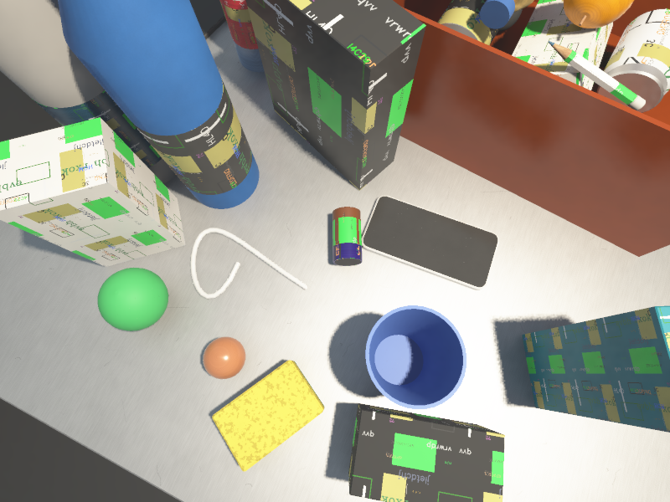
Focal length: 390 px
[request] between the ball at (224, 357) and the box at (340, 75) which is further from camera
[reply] the ball
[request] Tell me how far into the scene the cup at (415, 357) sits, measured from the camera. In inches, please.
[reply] approximately 16.4 inches
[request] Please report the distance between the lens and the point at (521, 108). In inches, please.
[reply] approximately 14.3 inches
